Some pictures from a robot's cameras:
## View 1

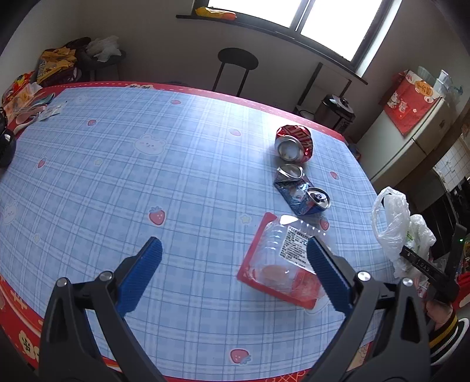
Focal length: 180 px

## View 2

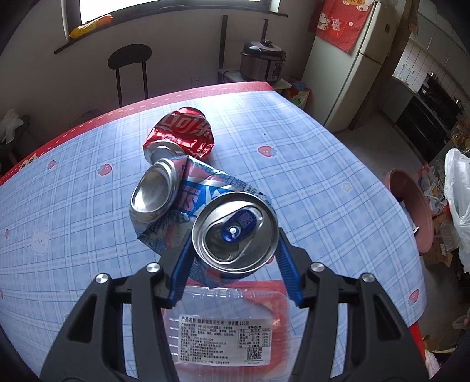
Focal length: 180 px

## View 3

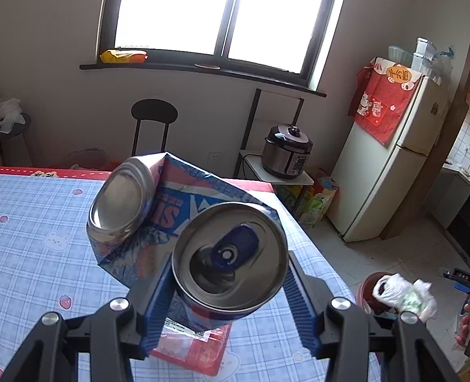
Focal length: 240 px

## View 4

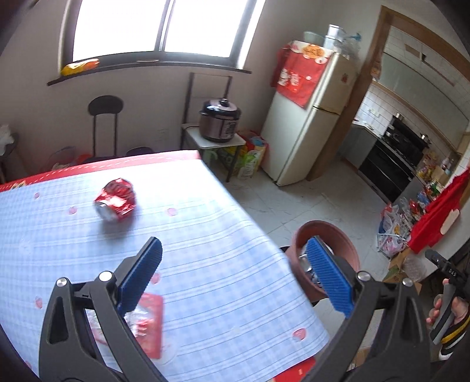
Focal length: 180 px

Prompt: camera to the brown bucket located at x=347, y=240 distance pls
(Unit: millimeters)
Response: 508

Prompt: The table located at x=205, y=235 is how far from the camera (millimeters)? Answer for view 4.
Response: 378

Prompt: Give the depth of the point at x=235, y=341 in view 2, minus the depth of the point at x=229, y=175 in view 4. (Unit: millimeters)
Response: -1481

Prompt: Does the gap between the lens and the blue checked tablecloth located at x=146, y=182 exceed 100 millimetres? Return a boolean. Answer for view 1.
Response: true

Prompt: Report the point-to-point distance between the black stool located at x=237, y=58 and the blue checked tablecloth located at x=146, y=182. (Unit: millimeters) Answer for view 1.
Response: 965

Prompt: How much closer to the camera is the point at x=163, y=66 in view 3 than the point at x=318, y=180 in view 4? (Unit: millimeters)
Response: 951

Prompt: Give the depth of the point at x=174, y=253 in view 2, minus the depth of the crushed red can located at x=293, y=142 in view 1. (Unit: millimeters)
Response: -257

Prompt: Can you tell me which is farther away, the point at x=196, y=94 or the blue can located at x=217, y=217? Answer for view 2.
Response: point at x=196, y=94

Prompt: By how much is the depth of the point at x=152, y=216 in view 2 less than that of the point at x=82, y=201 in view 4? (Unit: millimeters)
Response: 210

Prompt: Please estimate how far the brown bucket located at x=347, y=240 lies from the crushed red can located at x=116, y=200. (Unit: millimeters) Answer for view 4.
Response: 679

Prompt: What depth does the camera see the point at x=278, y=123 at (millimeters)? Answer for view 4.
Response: 1556

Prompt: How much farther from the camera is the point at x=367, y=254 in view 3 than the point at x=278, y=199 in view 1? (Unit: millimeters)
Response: 1377

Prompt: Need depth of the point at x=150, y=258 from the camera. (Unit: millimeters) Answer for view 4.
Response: 88

